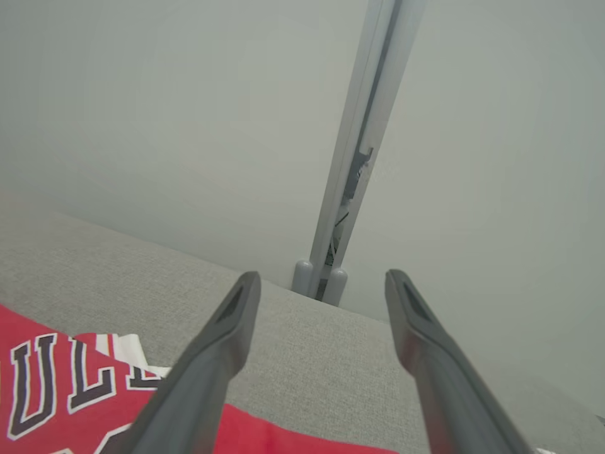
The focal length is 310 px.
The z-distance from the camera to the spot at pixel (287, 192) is 63.9 centimetres.
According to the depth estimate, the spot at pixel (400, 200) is 59.6 centimetres from the camera.
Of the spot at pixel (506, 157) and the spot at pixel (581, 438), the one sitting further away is the spot at pixel (506, 157).
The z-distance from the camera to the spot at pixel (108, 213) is 77.1 centimetres.
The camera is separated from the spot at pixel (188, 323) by 34.4 centimetres.
